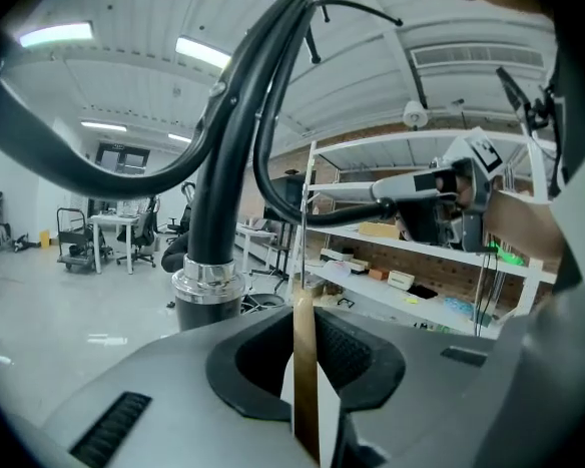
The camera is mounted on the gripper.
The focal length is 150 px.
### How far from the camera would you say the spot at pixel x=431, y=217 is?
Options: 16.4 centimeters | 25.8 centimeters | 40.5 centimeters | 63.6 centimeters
16.4 centimeters

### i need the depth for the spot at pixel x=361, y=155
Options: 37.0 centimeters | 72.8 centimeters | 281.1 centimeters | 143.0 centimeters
143.0 centimeters

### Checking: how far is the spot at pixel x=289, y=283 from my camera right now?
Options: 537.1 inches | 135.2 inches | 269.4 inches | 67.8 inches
67.8 inches

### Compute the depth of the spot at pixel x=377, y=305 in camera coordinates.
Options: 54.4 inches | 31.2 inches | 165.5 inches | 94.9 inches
54.4 inches

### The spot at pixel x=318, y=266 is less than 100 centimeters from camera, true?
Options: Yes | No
No

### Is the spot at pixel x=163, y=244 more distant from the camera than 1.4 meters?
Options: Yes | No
Yes

